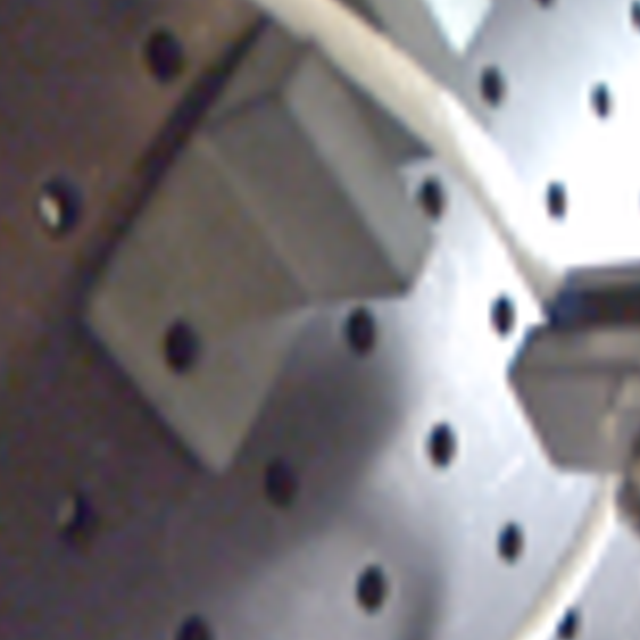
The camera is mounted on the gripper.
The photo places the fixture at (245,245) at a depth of 137 mm.
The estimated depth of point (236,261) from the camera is 136 mm.
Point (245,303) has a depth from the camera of 137 mm.
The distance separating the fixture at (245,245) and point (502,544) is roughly 81 mm.
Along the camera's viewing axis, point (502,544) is 181 mm out.
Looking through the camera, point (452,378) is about 165 mm away.
